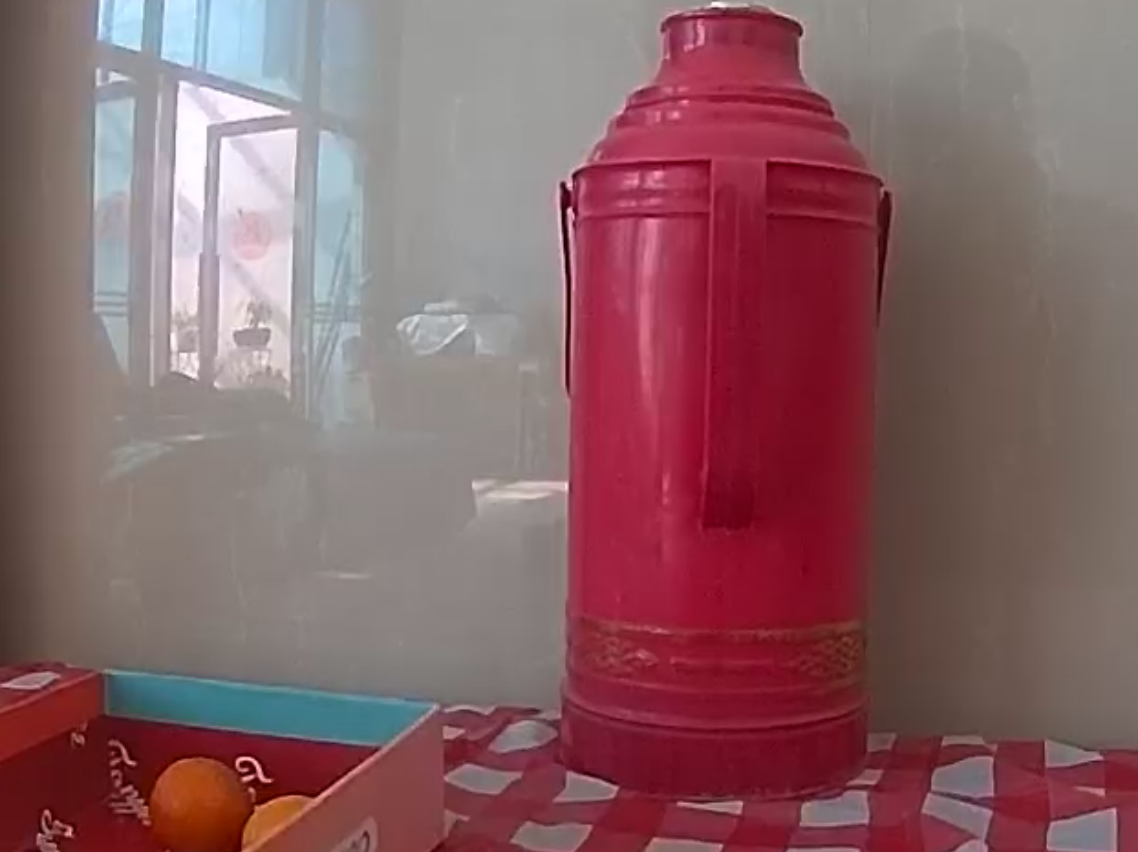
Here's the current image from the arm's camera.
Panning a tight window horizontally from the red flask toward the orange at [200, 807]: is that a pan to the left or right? left
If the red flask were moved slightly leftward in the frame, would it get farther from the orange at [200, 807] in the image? no
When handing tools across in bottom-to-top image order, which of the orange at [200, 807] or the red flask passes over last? the red flask
